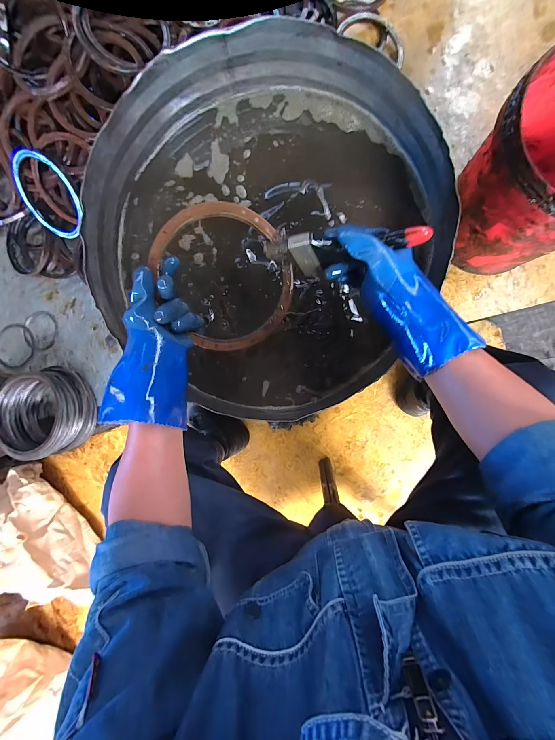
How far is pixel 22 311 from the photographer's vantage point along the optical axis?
900mm

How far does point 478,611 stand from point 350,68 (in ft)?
2.215

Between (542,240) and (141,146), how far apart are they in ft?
2.439

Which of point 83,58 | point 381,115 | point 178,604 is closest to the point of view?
point 178,604

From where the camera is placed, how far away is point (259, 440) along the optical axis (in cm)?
82.6

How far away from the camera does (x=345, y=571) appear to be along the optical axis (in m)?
0.250

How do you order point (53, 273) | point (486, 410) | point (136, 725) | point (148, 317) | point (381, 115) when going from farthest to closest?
point (53, 273)
point (381, 115)
point (148, 317)
point (486, 410)
point (136, 725)

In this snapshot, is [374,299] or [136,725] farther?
[374,299]

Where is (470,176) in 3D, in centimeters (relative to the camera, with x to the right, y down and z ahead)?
(39.3, -39.4, 58.4)

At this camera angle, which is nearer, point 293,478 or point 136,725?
point 136,725

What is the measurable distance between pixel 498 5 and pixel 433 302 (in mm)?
1056

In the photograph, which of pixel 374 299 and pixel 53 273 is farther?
pixel 53 273

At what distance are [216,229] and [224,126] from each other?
186 millimetres

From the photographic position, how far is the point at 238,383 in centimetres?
51.0

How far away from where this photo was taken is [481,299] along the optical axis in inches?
28.98

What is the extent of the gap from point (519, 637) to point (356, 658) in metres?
0.097

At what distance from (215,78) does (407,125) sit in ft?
1.085

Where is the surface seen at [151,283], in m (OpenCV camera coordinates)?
(-0.159, -0.109, 0.361)

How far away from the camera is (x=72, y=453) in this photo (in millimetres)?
880

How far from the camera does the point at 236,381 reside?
51.1 cm

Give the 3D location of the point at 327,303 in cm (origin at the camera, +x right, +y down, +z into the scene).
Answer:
(8.5, -11.3, 49.0)

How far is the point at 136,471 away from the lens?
12.71 inches

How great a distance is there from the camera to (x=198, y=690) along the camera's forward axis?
0.625 ft
